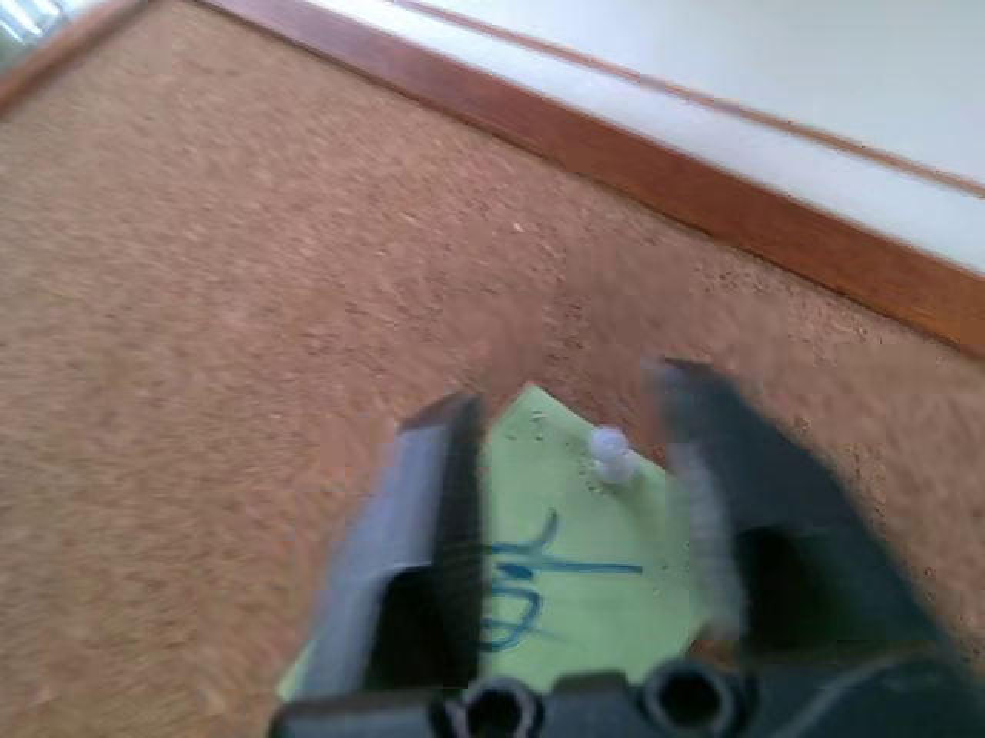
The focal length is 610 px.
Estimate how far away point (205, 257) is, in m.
0.17
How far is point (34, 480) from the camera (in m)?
0.14
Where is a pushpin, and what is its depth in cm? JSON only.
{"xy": [613, 460], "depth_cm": 11.9}
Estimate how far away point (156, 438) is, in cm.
14.3
